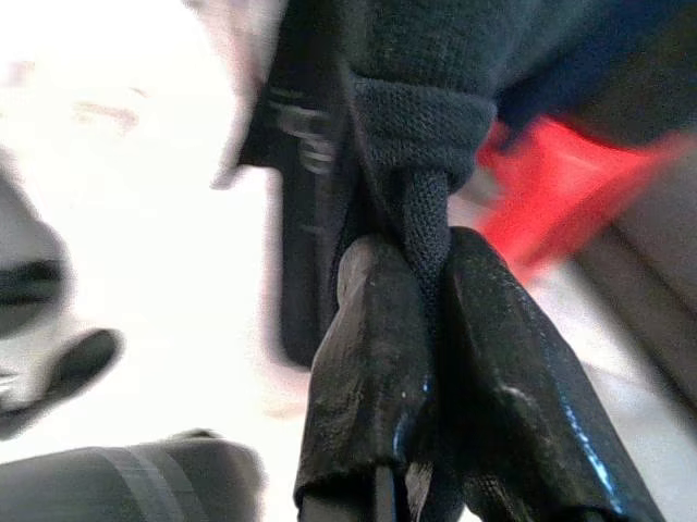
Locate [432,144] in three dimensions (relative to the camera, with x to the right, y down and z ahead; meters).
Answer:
(0.014, -0.018, 0.071)

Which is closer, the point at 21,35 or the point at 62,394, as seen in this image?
the point at 62,394

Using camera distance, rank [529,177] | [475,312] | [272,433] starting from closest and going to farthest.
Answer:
[475,312] < [529,177] < [272,433]

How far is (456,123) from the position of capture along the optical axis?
2.77 inches

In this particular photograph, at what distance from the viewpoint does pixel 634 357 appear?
87.8cm

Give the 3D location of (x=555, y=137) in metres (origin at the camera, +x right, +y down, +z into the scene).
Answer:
(0.218, -0.127, 0.464)

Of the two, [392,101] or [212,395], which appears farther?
[212,395]

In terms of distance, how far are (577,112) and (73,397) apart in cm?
69.3

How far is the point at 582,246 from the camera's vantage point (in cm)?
85.1

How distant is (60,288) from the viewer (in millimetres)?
350

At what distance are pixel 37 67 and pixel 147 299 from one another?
529 millimetres

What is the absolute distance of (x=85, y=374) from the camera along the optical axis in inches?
22.70

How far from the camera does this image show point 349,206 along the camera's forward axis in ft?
0.276

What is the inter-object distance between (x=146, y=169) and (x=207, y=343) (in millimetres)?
350

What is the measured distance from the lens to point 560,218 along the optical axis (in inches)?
19.88

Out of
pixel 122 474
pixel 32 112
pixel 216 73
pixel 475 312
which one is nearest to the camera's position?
pixel 475 312

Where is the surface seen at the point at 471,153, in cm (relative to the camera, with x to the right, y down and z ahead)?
(2.0, -1.7, 7.2)

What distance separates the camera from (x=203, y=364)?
0.649 m

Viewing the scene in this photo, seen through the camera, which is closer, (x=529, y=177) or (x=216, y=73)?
(x=529, y=177)

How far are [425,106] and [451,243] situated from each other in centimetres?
2.3

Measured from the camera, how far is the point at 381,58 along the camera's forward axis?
0.070 meters

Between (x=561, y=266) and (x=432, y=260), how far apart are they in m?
0.964
